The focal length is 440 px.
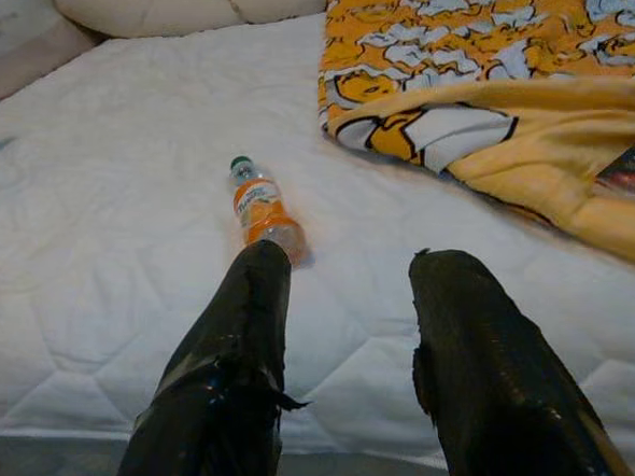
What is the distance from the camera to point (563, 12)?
90.6cm

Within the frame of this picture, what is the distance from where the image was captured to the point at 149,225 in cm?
51.5

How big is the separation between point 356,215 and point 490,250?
139mm

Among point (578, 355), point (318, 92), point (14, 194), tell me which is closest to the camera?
point (578, 355)

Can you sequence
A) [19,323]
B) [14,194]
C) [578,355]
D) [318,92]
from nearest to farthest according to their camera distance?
[578,355] < [19,323] < [14,194] < [318,92]

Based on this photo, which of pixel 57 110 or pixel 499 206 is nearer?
pixel 499 206

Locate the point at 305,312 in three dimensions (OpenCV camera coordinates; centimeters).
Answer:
(-1.2, 6.7, 39.8)

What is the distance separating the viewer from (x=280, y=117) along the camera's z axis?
2.341 feet

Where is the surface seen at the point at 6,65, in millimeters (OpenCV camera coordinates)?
(-724, -403, 1025)

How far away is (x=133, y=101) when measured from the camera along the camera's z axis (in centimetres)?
85.9

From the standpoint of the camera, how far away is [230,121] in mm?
727

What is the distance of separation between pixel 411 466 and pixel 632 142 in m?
0.39

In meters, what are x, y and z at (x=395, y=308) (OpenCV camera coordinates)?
(0.068, 0.062, 0.392)

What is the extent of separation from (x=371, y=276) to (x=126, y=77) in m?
0.85

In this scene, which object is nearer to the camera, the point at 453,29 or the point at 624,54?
the point at 624,54

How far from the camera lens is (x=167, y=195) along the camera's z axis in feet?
1.85

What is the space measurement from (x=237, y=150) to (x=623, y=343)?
504mm

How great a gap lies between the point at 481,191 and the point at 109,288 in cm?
39.3

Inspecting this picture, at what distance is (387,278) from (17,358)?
0.35m

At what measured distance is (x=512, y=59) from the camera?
2.338 feet

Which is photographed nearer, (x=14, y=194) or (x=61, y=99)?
(x=14, y=194)

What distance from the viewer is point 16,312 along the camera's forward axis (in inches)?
17.24

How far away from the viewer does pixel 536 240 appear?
41.6cm
